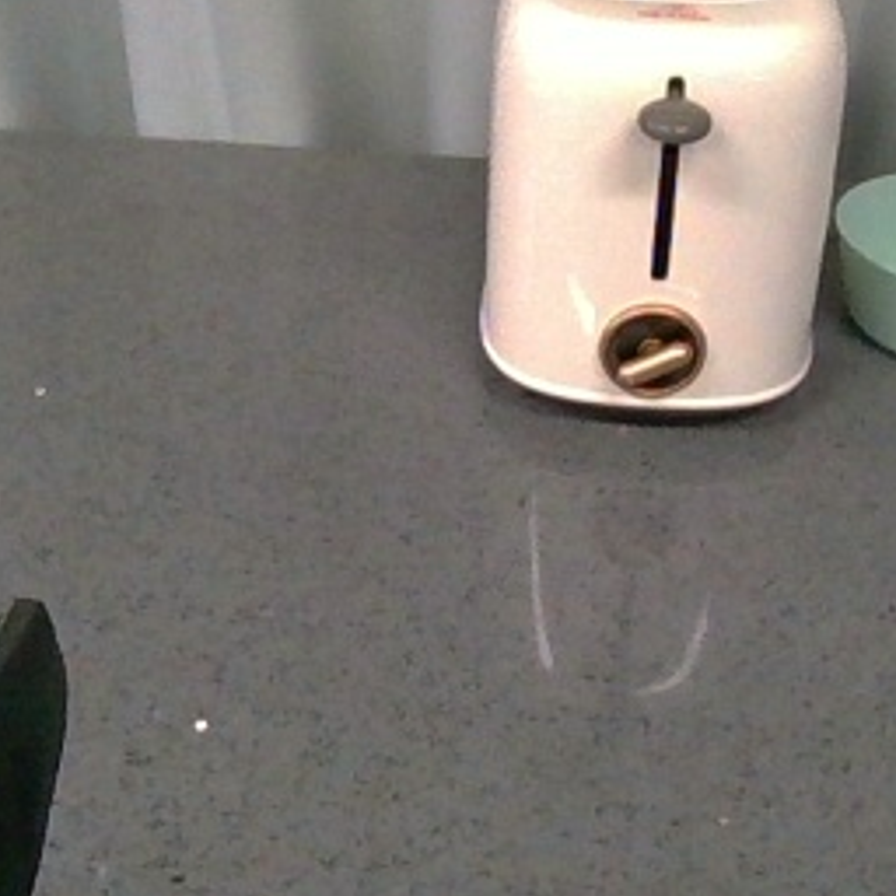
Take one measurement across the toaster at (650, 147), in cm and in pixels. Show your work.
Actual size ≈ 12.6 cm
Edges: (490, 138), (835, 158)
Apparent size = √((835 − 490)² + (158 − 138)²) = 346 px
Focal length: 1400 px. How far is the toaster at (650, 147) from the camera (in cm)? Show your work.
Depth = focal length × actual size ÷ apparent size = 1400 × 12.6 ÷ 346 = 51.0 cm
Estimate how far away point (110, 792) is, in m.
0.397
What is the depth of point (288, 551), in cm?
49.1
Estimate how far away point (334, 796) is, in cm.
39.7
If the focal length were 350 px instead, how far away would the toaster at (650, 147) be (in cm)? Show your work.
Depth = focal length × actual size ÷ apparent size = 350 × 12.6 ÷ 346 = 12.7 cm
